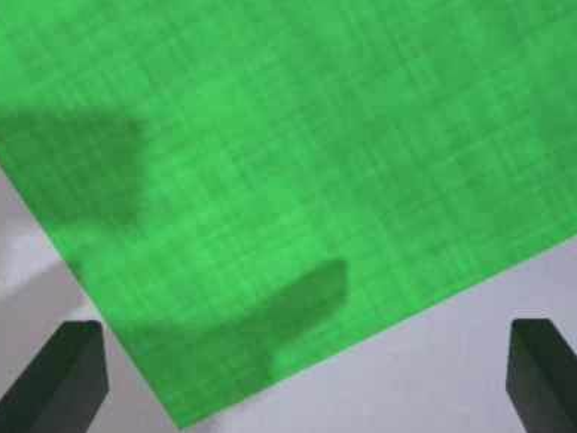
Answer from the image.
### Is the gap between the camera and the point at (548, 42) smaller than 30 cm?
(A) No
(B) Yes
(B) Yes

### Range to the point at (460, 155)?
(A) 36.2 cm
(B) 20.7 cm
(C) 11.8 cm
(B) 20.7 cm

### Give me the range from the camera to the point at (249, 398).
(A) 37.8 cm
(B) 60.4 cm
(C) 23.6 cm
(C) 23.6 cm

### Find the distance between the point at (424, 281) and the camera.
(A) 22.0 cm
(B) 14.5 cm
(A) 22.0 cm

### How far away from the viewer does the point at (268, 232) sit?
(A) 46.1 cm
(B) 4.7 cm
(C) 21.6 cm
(D) 10.1 cm
(C) 21.6 cm

